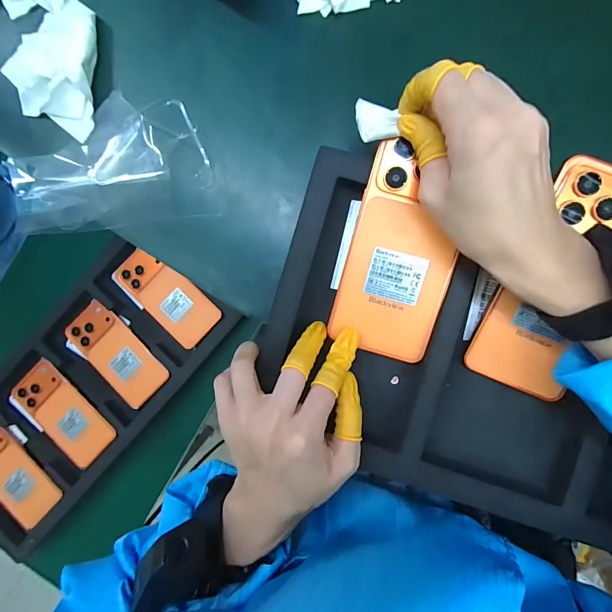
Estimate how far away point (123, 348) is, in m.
0.51
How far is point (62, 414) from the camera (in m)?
0.51
